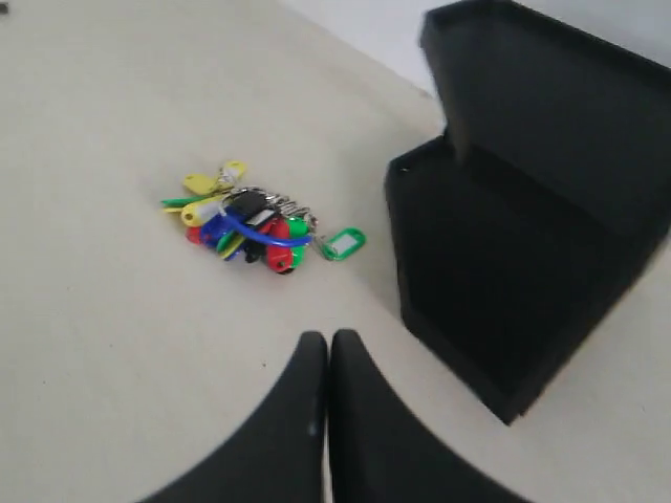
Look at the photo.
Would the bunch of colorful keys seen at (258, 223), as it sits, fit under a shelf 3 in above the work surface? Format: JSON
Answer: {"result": true}
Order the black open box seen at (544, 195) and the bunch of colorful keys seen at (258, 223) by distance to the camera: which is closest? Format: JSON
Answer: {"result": "black open box"}
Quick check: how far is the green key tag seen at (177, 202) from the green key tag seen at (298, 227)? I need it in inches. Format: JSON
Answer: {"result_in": 4.5}
